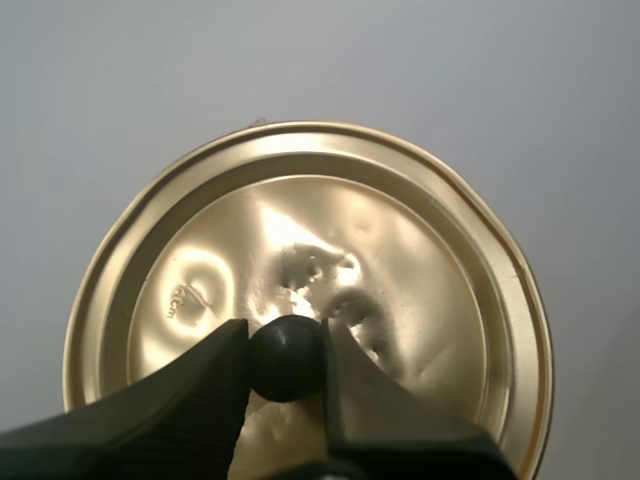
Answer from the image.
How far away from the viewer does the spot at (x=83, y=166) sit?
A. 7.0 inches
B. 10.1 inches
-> B
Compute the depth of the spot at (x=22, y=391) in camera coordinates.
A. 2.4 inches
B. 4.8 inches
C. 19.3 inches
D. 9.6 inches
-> D
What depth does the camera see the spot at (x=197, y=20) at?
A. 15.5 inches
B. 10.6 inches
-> B
